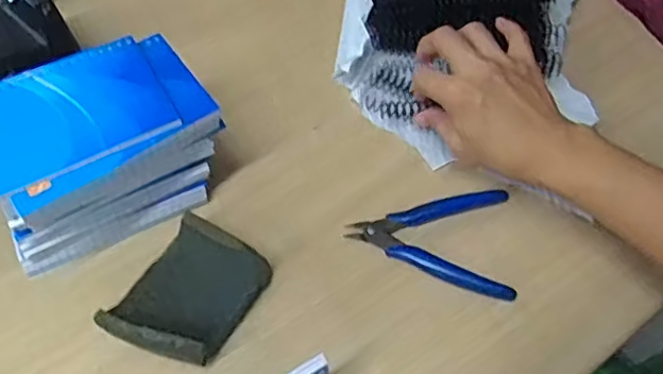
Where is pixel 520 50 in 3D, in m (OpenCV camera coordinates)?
(0.137, -0.100, 0.450)

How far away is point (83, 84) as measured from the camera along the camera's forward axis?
1.304 feet

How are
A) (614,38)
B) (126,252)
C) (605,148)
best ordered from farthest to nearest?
(614,38)
(126,252)
(605,148)

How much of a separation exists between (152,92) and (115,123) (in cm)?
3.2

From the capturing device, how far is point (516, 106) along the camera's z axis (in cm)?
42.2

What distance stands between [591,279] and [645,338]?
852 millimetres

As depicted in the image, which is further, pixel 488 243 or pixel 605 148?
pixel 488 243

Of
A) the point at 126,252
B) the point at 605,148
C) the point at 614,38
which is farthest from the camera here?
the point at 614,38

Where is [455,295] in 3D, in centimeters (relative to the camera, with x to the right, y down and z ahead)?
(8.7, 7.6, 44.6)

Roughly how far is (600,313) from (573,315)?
0.065ft

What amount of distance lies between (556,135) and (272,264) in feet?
0.699

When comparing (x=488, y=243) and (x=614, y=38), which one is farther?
(x=614, y=38)

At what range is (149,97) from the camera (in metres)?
0.399

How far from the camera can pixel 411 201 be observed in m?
0.478

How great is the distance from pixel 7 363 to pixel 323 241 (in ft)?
0.727

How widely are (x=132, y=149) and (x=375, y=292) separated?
0.623 ft

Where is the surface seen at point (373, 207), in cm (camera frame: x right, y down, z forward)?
(3.2, 1.5, 47.3)

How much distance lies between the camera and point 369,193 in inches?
18.89

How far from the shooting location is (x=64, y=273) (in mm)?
443

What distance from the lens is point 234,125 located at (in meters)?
0.524

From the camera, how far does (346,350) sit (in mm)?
426

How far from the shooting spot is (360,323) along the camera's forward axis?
0.434m

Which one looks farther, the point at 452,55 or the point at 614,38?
the point at 614,38
